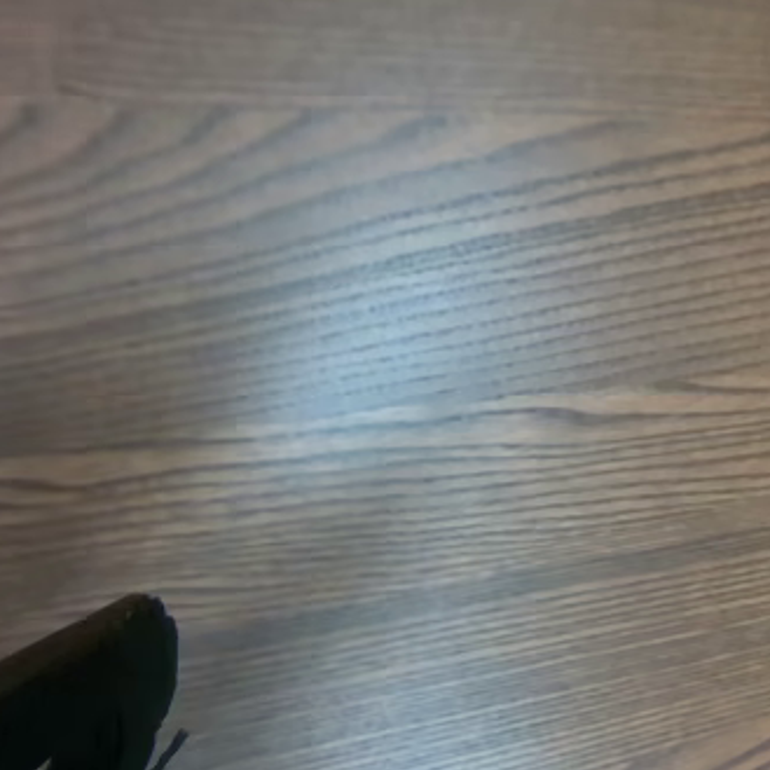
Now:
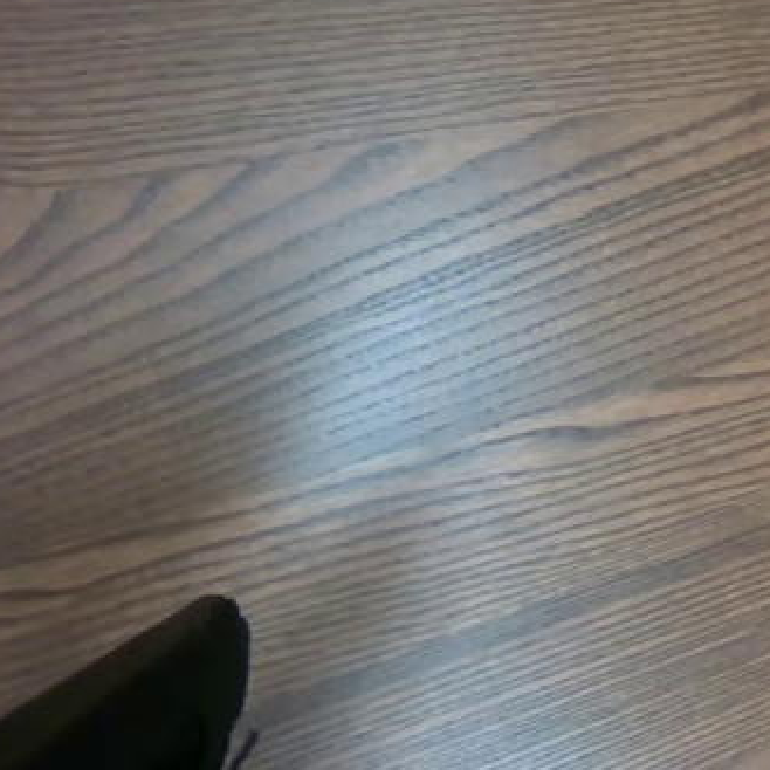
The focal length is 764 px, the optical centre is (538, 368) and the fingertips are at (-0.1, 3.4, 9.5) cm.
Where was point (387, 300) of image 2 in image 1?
[414, 262]
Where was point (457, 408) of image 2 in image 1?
[465, 375]
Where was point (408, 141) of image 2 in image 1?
[457, 117]
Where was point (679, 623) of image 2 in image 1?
[641, 613]
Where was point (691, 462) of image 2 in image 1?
[676, 462]
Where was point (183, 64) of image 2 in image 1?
[258, 10]
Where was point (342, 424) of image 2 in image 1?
[355, 372]
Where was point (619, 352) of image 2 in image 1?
[624, 347]
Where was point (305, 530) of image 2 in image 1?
[305, 466]
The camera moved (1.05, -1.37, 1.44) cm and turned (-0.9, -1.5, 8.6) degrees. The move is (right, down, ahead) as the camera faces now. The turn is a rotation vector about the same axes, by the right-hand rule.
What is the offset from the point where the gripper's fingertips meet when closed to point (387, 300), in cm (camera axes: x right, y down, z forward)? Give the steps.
In image 1: (414, 262)
Lens distortion: small
Corrected for the turn = (414, 262) rotated by (0.9, 1.5, -8.6) degrees = (419, 268)
Shift in x = 419 - 387 = 32 px
Pixels from centre = 419 - 538 = -119 px
Depth = (focal length * move right - pixels from centre * move ahead) / shift = (764 * 1.05 - (-119) * 1.44) / 32 = (802.2 - (-171.36)) / 32 = 973.56 / 32 = 30.4 cm
Right of the camera = (x - centre x) * depth / focal length = (387 - 538) * 30.4 / 764 = -6.0 cm
Down from the camera = (y - centre y) * depth / focal length = (300 - 368) * 30.4 / 764 = -2.7 cm
From the fingertips = (right, down, depth) - fingertips = (-6.0, -2.7, 30.4) - (-0.1, 3.4, 9.5) = (-5.9, -6.1, 20.9) cm
Between the fingers? no
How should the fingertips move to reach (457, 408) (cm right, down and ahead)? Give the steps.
In image 1: (465, 375)
Lens distortion: small
Corrected for the turn = (465, 375) rotated by (0.9, 1.5, -8.6) degrees = (486, 372)
Shift in y = 372 - 408 = -36 px
Pixels from centre = 372 - 368 = 4 px
Depth = (focal length * move down - pixels from centre * move ahead) / shift = (764 * (-1.37) - 4 * 1.44) / (-36) = (-1046.68 - 5.76) / (-36) = -1052.44 / (-36) = 29.2 cm
Right of the camera = (x - centre x) * depth / focal length = (457 - 538) * 29.2 / 764 = -3.1 cm
Down from the camera = (y - centre y) * depth / focal length = (408 - 368) * 29.2 / 764 = 1.5 cm
From the fingertips = (right, down, depth) - fingertips = (-3.1, 1.5, 29.2) - (-0.1, 3.4, 9.5) = (-3.0, -1.9, 19.7) cm
Between the fingers? no
